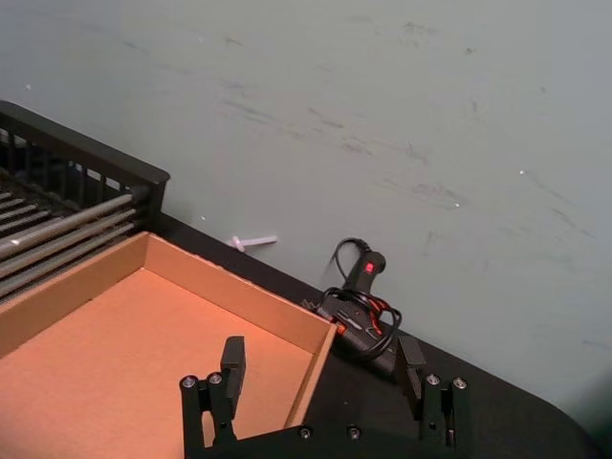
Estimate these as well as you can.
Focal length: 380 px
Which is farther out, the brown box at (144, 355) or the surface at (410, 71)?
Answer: The surface at (410, 71).
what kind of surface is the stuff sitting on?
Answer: It's all on a dark, black-looking surface up against a wall.
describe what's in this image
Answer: A gripper's two black fingers point toward an open, shallow tan box on a dark surface, with a black corded device beside it, a black rack with metal bars at the left and a grey wall behind.
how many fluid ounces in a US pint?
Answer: There are 16 US fluid ounces in a US pint.
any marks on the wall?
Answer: Yes, it has dark scuffs and scratches plus a few small white specks.
